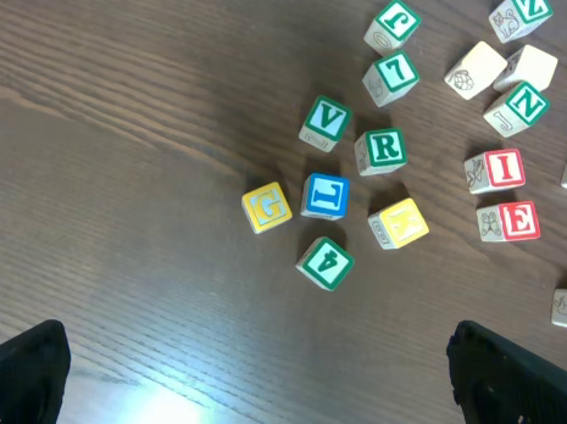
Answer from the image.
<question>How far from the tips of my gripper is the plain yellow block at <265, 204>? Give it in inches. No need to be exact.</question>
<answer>8</answer>
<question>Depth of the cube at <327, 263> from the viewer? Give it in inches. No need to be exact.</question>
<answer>12</answer>
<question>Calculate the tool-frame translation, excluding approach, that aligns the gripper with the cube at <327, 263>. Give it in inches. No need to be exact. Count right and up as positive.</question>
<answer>(2, -4)</answer>
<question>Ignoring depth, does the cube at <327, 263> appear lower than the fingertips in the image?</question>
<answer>no</answer>
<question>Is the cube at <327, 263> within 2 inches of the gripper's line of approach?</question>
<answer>no</answer>
